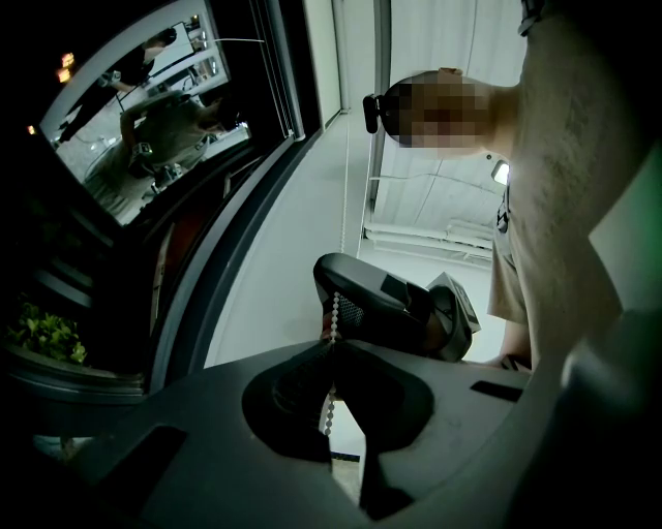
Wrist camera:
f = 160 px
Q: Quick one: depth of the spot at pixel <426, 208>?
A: 1.71 m
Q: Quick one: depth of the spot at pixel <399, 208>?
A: 1.84 m
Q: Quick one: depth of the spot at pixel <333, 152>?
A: 0.50 m
